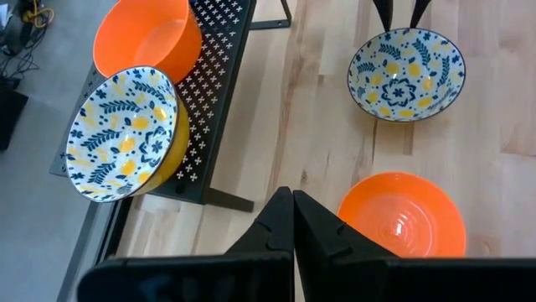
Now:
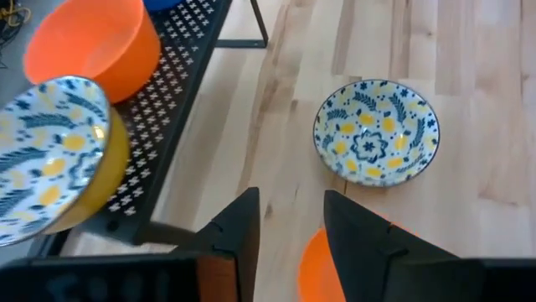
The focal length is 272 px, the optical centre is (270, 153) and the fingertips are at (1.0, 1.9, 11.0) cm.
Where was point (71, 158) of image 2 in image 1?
[139, 137]
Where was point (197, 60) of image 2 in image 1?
[235, 44]
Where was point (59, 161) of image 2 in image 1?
[131, 139]
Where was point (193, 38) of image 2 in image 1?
[229, 24]
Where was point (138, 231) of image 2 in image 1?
[202, 194]
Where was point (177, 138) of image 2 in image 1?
[225, 114]
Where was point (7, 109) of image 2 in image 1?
[90, 99]
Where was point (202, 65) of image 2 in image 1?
[240, 48]
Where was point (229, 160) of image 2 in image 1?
[264, 135]
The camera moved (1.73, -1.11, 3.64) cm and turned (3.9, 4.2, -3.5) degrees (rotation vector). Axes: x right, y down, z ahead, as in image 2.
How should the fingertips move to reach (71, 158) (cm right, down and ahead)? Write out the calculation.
In image 1: (139, 137)
Lens distortion: small
Corrected for the turn = (139, 137) rotated by (-3.9, -4.2, 3.5) degrees = (115, 146)
Parallax in x = 115 − 71 = 44 px
Pixels from centre = 115 − 270 = -155 px
Depth = (focal length × move right − pixels from centre × move ahead) / parallax = (272 × 1.73 − (-155) × 3.64) / 44 = (470.56 − (-564.2)) / 44 = 1034.76 / 44 = 23.5 cm
Right of the camera ≈ -17.4 cm
Down from the camera ≈ 0.5 cm
Offset = (right, down, depth) − fingertips = (-17.4, 0.5, 23.5) − (1.0, 1.9, 11.0) = (-18.4, -1.4, 12.5) cm
If I closed now, would that point be between the fingertips? no
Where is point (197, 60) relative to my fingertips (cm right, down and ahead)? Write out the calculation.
In image 1: (235, 44)
Lens distortion: small
Corrected for the turn = (235, 44) rotated by (-3.9, -4.2, 3.5) degrees = (222, 61)
Parallax in x = 222 − 197 = 25 px
Pixels from centre = 222 − 270 = -48 px
Depth = (focal length × move right − pixels from centre × move ahead) / parallax = (272 × 1.73 − (-48) × 3.64) / 25 = (470.56 − (-174.72)) / 25 = 645.28 / 25 = 25.8 cm
Right of the camera = (x − centre x) × depth / focal length = (197 − 270) × 25.8 / 272 = -6.9 cm
Down from the camera = (y − centre y) × depth / focal length = (60 − 153) × 25.8 / 272 = -8.8 cm
Offset = (right, down, depth) − fingertips = (-6.9, -8.8, 25.8) − (1.0, 1.9, 11.0) = (-7.9, -10.7, 14.8) cm
If I closed now, would that point be between the fingertips? no
